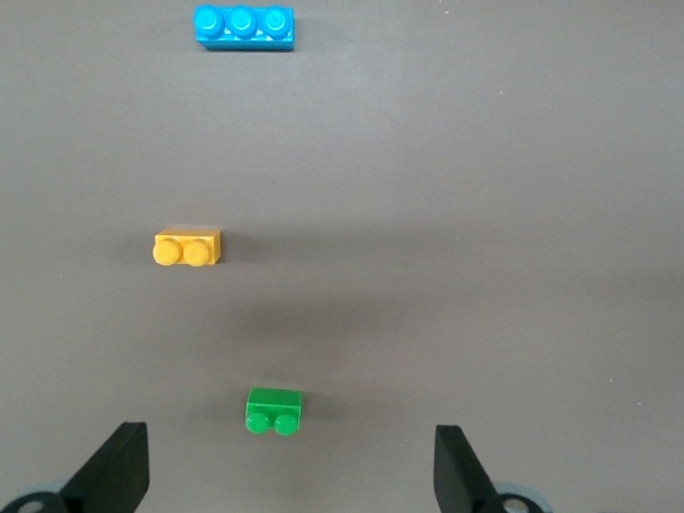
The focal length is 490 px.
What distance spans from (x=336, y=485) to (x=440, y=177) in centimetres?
41.3

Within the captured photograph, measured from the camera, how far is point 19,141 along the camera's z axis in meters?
0.507

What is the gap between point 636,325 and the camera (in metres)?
0.607

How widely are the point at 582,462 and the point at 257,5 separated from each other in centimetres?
68.3

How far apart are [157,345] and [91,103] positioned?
28.0 centimetres

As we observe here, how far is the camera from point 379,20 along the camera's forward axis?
0.506 m

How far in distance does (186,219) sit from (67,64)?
20.0cm

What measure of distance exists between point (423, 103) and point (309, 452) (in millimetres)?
443

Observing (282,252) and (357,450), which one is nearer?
(282,252)

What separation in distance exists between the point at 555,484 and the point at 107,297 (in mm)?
619

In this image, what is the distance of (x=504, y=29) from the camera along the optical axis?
51.7cm

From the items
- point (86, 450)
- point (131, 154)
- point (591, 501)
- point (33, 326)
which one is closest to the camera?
point (131, 154)

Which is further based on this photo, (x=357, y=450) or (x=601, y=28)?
(x=357, y=450)

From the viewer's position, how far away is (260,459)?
2.026 ft

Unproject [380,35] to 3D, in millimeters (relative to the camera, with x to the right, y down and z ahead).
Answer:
(40, -232, 509)

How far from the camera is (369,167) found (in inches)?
21.30

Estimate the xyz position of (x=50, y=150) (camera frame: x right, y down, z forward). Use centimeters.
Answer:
(-31.5, -11.5, 51.1)

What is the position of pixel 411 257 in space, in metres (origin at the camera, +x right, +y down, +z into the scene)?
(0.080, 0.001, 0.568)

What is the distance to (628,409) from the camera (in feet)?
2.081

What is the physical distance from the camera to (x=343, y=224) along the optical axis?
55.4 centimetres

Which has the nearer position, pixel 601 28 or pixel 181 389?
pixel 601 28

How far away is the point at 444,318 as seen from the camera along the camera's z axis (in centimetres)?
58.8

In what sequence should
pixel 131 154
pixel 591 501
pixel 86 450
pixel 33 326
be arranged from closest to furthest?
pixel 131 154 < pixel 33 326 < pixel 86 450 < pixel 591 501
